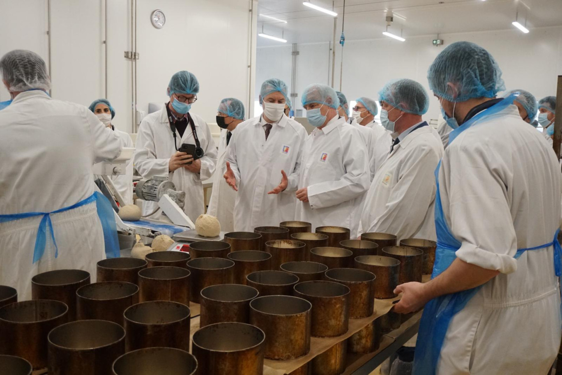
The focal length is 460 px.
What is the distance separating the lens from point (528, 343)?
4.01 feet

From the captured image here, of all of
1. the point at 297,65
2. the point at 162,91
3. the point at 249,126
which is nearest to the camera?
the point at 249,126

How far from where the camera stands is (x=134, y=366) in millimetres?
752

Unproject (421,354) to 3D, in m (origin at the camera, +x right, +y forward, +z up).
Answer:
(0.41, 1.36, -0.49)

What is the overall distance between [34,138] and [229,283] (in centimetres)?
96

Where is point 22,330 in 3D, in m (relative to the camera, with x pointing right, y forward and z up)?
(-0.46, 0.81, -0.25)

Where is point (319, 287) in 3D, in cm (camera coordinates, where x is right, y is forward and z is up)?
(9, 114, -25)

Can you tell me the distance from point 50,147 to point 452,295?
4.68 ft

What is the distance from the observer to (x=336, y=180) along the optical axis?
8.77 feet

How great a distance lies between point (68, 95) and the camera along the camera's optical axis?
14.0 ft

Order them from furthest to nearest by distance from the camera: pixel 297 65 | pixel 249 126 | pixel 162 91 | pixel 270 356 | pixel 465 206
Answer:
1. pixel 297 65
2. pixel 162 91
3. pixel 249 126
4. pixel 465 206
5. pixel 270 356

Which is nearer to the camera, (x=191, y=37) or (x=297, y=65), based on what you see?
(x=191, y=37)

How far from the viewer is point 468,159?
3.72 feet

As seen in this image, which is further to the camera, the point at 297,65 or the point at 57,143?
the point at 297,65

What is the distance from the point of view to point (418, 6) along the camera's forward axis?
7246 mm

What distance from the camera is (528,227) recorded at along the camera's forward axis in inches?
46.9

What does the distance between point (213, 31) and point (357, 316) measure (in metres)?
5.18

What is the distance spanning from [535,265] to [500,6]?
7072mm

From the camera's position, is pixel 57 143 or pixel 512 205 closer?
pixel 512 205

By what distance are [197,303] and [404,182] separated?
3.47 feet

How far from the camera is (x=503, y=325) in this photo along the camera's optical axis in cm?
121

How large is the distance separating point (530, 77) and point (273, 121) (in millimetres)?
7307

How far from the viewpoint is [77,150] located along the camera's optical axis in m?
1.73
